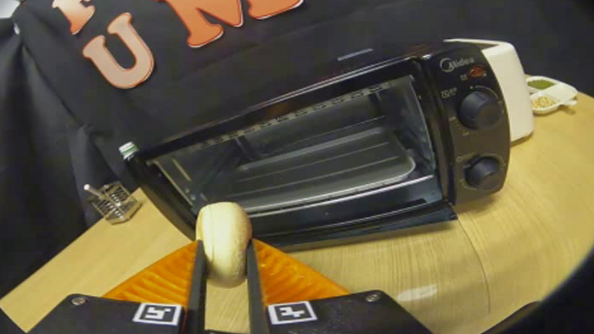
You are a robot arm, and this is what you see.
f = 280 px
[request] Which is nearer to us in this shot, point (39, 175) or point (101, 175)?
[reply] Point (39, 175)
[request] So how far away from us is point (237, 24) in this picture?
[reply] 72.0 centimeters
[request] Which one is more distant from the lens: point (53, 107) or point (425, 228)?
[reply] Point (53, 107)
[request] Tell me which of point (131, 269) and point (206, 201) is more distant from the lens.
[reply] Point (131, 269)
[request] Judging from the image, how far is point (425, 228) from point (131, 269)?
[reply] 46.7 centimeters
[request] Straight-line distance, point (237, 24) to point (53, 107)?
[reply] 106.9 centimeters
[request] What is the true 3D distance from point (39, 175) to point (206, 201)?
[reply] 116.5 centimeters
